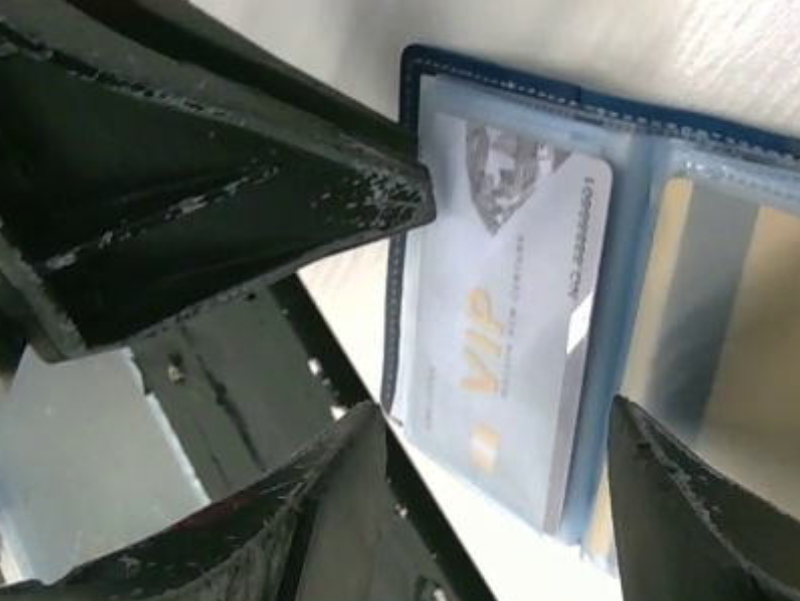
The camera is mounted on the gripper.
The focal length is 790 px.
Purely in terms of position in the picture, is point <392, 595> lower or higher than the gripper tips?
lower
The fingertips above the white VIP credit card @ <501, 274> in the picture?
no
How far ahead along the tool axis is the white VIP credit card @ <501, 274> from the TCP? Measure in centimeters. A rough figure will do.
4 centimeters
